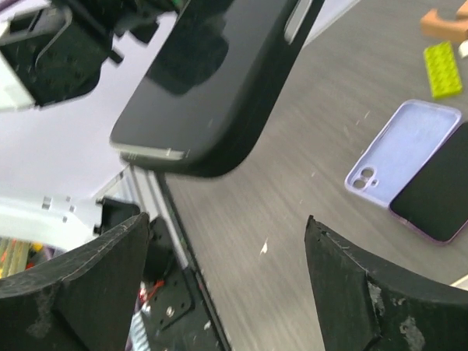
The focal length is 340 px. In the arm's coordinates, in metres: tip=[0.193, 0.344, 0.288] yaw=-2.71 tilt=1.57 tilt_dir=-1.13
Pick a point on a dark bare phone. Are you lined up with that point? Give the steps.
Dark bare phone: at (460, 180)
Going straight down, the gripper lands at: (224, 226)
Offset right in the image ≈ 0.138 m
Offset up in the image ≈ 0.157 m
Image right, in the arm's axes = (cos(yaw), sin(yaw)) = (cos(-2.71), sin(-2.71)) = (-0.908, -0.418)
Image up, in the arm's axes = (-sin(yaw), cos(yaw)) = (0.418, -0.908)
Move = offset right × image right + offset up × image up = 0.138 × (-0.908, -0.418) + 0.157 × (0.418, -0.908) = (-0.060, -0.200) m
New position = tip + move = (0.193, 0.344) + (-0.060, -0.200) = (0.133, 0.144) m
Length of the move = √((-0.060)² + (-0.200)²) = 0.209 m
Lined up (within 0.02 m)? 0.209 ≥ 0.02, so no
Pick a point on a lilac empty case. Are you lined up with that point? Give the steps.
Lilac empty case: at (404, 152)
Going straight down, the gripper lands at: (224, 226)
Offset right in the image ≈ 0.100 m
Offset up in the image ≈ 0.224 m
Image right, in the arm's axes = (cos(yaw), sin(yaw)) = (cos(-2.71), sin(-2.71)) = (-0.908, -0.418)
Image up, in the arm's axes = (-sin(yaw), cos(yaw)) = (0.418, -0.908)
Move = offset right × image right + offset up × image up = 0.100 × (-0.908, -0.418) + 0.224 × (0.418, -0.908) = (0.003, -0.245) m
New position = tip + move = (0.193, 0.344) + (0.003, -0.245) = (0.196, 0.099) m
Length of the move = √(0.003² + (-0.245)²) = 0.245 m
Lined up (within 0.02 m)? 0.245 ≥ 0.02, so no
